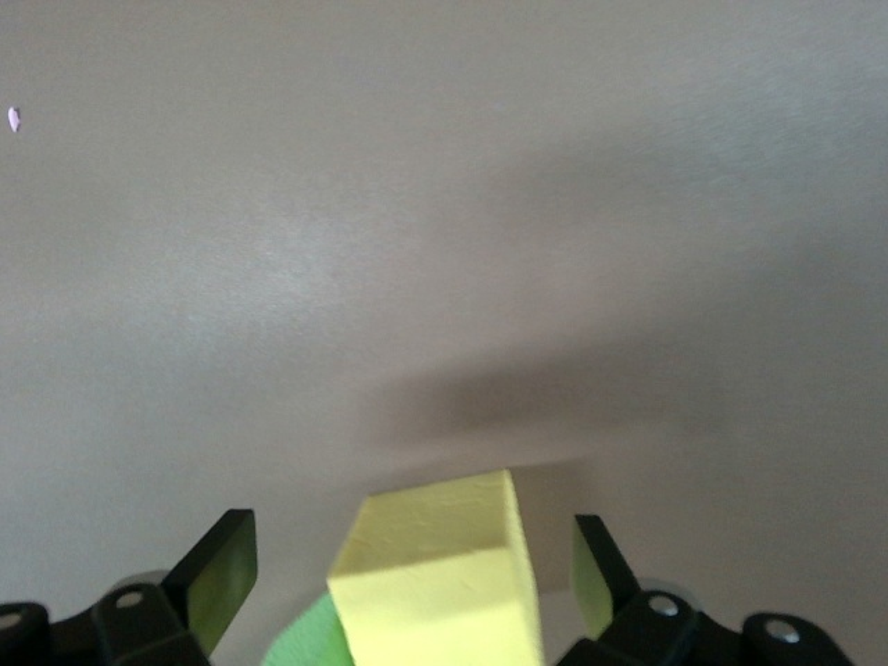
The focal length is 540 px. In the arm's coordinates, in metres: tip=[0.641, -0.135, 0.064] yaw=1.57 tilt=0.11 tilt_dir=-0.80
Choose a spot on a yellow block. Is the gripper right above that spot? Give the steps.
Yellow block: at (433, 588)
Spot straight below the gripper: (436, 456)
Gap right in the picture: about 0.004 m
Gap up in the picture: about -0.023 m
Picture right, in the arm's axes = (cos(yaw), sin(yaw)) = (cos(1.57), sin(1.57)) = (0.001, 1.000)
Picture up, in the arm's axes = (-sin(yaw), cos(yaw)) = (-1.000, 0.001)
Move = gap right * picture right + gap up * picture up = 0.004 * (0.001, 1.000) + (-0.023) * (-1.000, 0.001) = (0.023, 0.004) m
Target = tip + move = (0.641, -0.135) + (0.023, 0.004) = (0.664, -0.131) m
Distance to move = sqrt(0.023^2 + 0.004^2) = 0.023 m
Lined up (within 0.02 m)? 0.023 >= 0.02, so no
